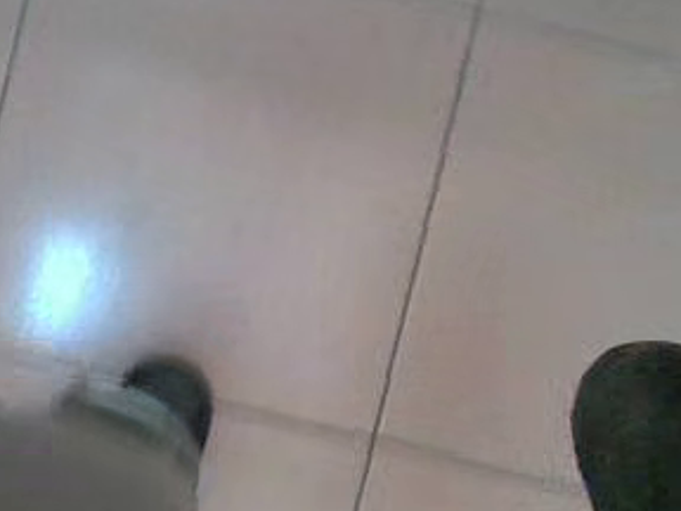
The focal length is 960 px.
How much farther the spot at pixel x=320, y=114 is than the spot at pixel x=672, y=377 from the camera: 548 millimetres.
The camera is separated from the spot at pixel x=292, y=469 by 635 millimetres.
The z-distance from the camera to the spot at pixel x=528, y=128 is 659 millimetres.
The scene depth at the spot at pixel x=478, y=195 is 654 millimetres.
The spot at pixel x=72, y=140 lies at roughly 615 millimetres from the camera.
Measured from the camera, the spot at pixel x=98, y=209 is 616 millimetres away.
